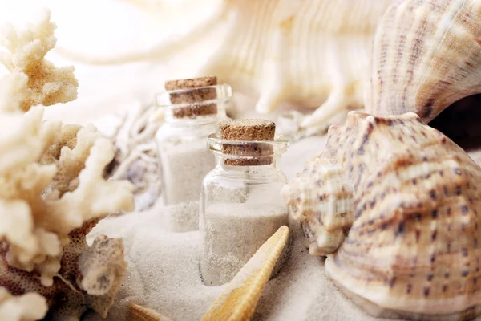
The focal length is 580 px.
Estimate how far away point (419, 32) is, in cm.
15.7
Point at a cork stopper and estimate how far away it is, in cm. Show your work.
Location: (247, 136)
Opposite edges: (220, 133), (272, 148)
Apparent size = sqrt((272 - 220)**2 + (148 - 133)**2) = 54 px
Actual size ~ 1.4 cm
Depth = focal length * actual size / apparent size = 580 * 1.4 / 54 = 15.0 cm
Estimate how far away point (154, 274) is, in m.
0.15
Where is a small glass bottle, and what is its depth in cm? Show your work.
Location: (240, 198)
Opposite edges: (223, 283), (256, 119)
Apparent size = sqrt((256 - 223)**2 + (283 - 119)**2) = 167 px
Actual size ~ 4.2 cm
Depth = focal length * actual size / apparent size = 580 * 4.2 / 167 = 14.6 cm
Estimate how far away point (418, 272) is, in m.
0.12
